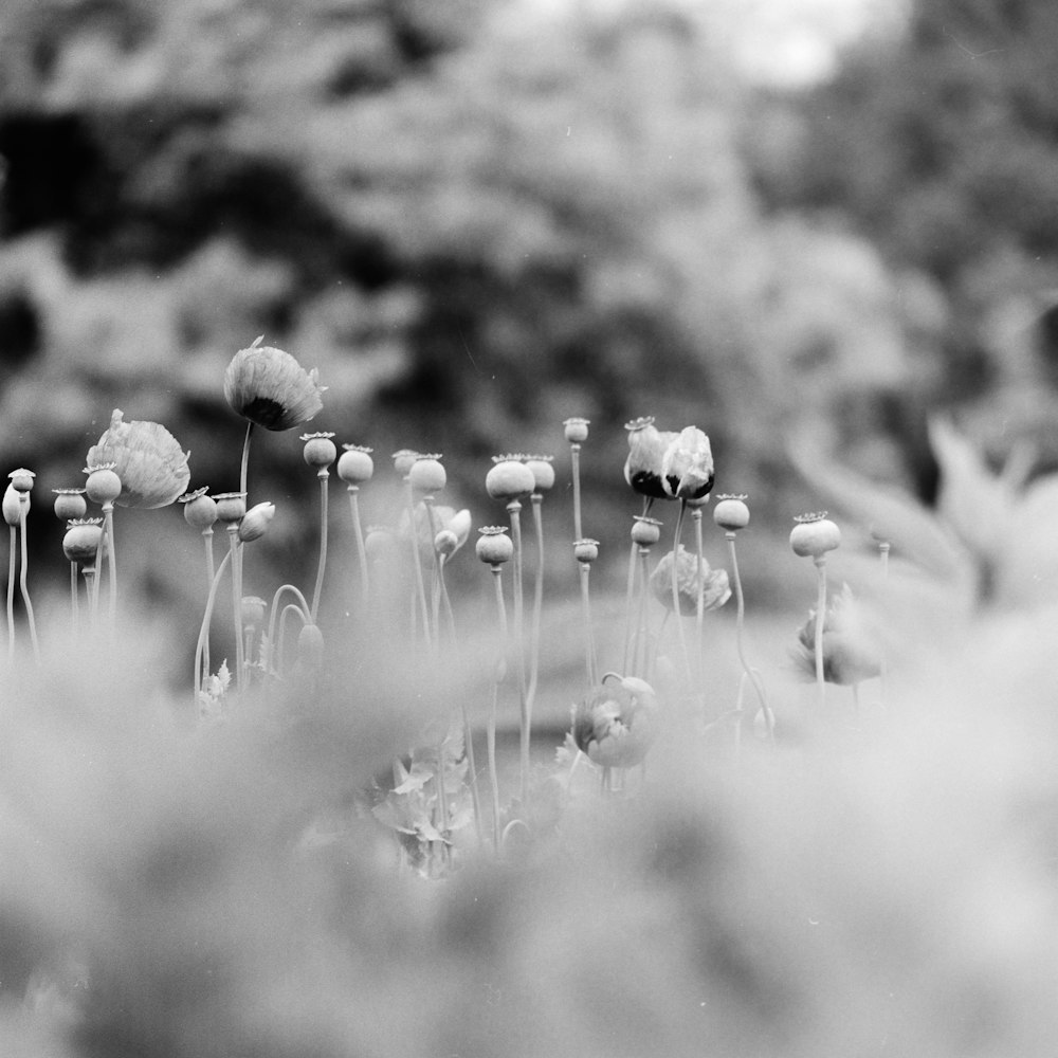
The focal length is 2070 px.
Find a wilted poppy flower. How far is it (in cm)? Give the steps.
Pixel: (839, 643)
Endpoints: (832, 596), (846, 685)
Apparent size = √((846 − 832)² + (685 − 596)²) = 90 px
True size ≈ 6.8 cm
Depth = focal length × true size / apparent size = 2070 × 6.8 / 90 = 156.4 cm
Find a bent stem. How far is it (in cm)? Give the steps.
Pixel: (741, 644)
Endpoints: (726, 532), (770, 740)
Apparent size = √((770 − 726)² + (740 − 532)²) = 213 px
True size ≈ 15.0 cm
Depth = focal length × true size / apparent size = 2070 × 15.0 / 213 = 145.8 cm
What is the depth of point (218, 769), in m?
1.066
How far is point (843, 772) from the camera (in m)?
1.031
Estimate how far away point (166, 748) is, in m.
1.082
